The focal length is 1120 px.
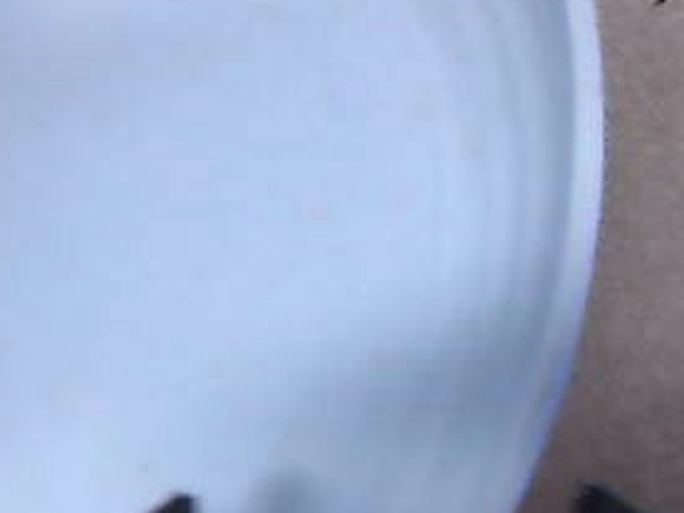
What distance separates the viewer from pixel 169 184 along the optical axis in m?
0.181

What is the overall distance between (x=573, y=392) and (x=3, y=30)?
0.673ft

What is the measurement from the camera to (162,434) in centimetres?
16.9

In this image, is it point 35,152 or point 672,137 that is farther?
point 672,137

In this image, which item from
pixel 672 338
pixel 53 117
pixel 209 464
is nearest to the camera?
pixel 209 464

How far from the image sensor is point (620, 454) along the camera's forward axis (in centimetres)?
32.5

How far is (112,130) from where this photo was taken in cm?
19.0

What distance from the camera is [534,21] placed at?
139 millimetres

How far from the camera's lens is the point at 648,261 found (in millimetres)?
328

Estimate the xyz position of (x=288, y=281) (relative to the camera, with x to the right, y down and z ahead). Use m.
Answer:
(-0.008, 0.004, 0.164)

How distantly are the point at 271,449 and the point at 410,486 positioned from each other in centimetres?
2.4

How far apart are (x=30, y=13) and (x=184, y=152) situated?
0.147 feet

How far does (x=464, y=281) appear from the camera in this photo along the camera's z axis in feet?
0.480

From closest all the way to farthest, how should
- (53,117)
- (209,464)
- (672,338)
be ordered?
1. (209,464)
2. (53,117)
3. (672,338)

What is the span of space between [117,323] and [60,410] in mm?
17

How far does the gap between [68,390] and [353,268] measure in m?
0.054

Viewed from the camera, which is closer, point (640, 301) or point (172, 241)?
point (172, 241)

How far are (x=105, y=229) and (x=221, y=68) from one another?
0.106 ft

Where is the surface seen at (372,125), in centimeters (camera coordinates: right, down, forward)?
(0.5, -1.9, 16.3)

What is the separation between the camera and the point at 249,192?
17.3 centimetres

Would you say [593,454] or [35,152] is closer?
[35,152]

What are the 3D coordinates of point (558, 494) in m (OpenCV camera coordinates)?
(0.066, 0.073, 0.339)

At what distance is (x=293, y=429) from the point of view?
157 millimetres
